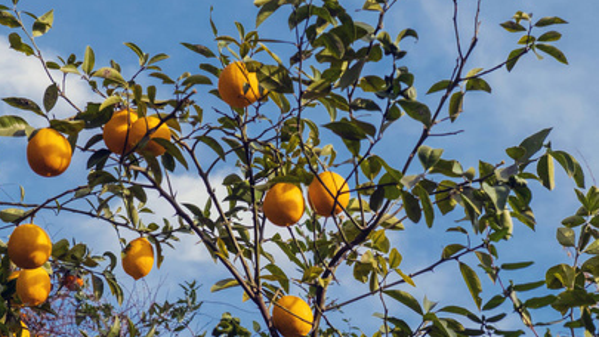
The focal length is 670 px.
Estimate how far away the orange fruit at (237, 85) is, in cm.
223.4
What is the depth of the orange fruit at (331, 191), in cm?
232.4
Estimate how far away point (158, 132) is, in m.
2.307
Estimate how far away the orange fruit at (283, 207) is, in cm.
228.9
